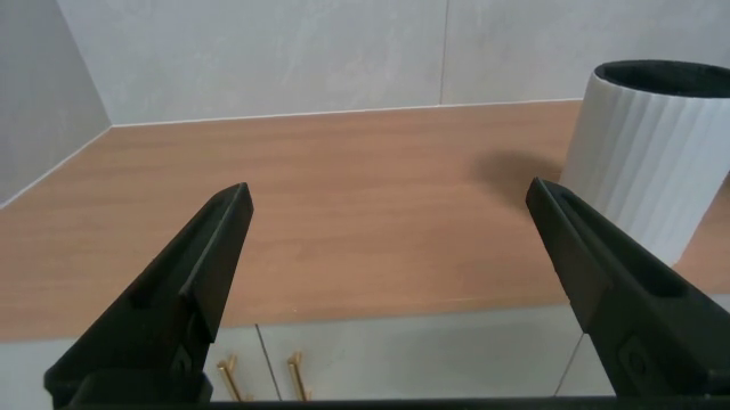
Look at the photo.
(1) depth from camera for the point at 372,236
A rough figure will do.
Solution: 48 cm.
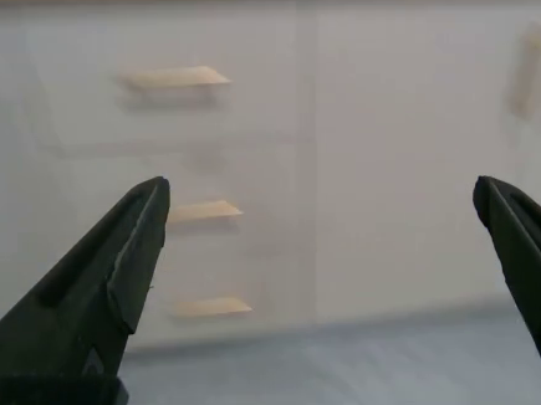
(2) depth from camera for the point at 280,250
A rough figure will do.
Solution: 80 cm.
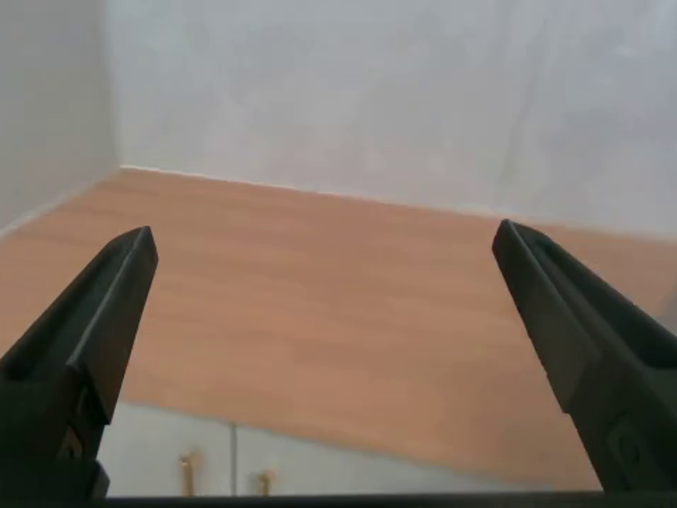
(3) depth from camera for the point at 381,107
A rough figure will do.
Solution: 84 cm.
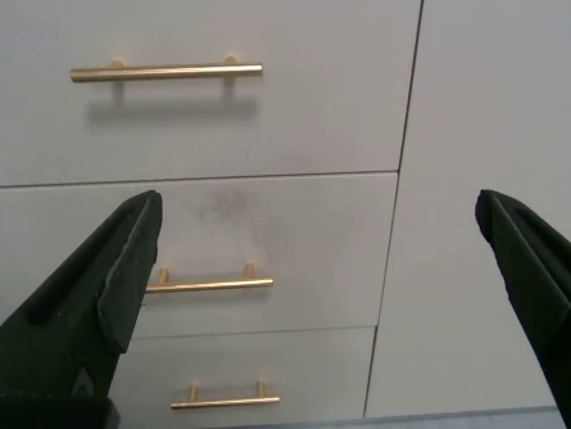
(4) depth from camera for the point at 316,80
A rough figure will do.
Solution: 34 cm.
